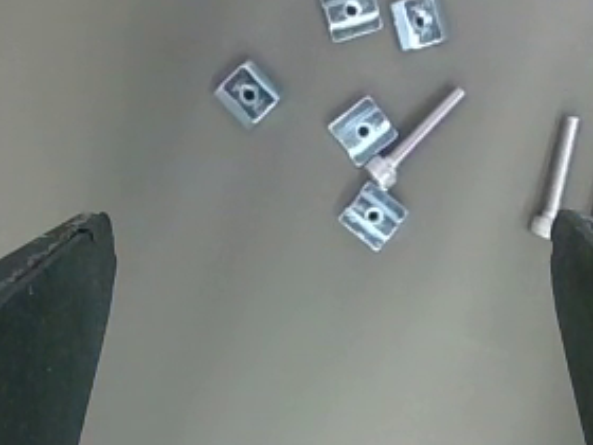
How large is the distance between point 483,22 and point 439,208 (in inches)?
2.91

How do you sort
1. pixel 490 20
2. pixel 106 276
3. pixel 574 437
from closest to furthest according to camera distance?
1. pixel 106 276
2. pixel 490 20
3. pixel 574 437

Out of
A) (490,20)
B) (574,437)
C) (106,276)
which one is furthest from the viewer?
(574,437)

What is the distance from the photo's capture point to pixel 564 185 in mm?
320

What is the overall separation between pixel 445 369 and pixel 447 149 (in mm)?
86

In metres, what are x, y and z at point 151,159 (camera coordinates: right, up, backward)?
(-0.054, 0.024, -0.311)

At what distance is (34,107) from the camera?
0.306 m

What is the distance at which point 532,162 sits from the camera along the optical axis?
32.0cm

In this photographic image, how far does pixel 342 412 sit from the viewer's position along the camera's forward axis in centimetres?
32.9

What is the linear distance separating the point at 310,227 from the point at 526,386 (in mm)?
107

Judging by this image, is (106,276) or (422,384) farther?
(422,384)

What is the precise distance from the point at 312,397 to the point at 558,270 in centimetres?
19.6

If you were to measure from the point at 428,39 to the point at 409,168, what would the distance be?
50 mm

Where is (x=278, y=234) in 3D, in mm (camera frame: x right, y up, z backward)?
(-7, -4, -318)

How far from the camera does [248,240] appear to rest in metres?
0.317

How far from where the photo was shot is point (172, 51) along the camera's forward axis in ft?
1.004

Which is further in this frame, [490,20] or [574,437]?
[574,437]

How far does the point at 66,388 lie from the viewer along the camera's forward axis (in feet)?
0.420

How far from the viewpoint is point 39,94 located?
12.02 inches

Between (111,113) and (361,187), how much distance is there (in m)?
0.098

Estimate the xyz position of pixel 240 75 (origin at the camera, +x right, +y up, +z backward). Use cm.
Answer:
(-2.1, 5.5, -30.6)

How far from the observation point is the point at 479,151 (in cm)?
31.8
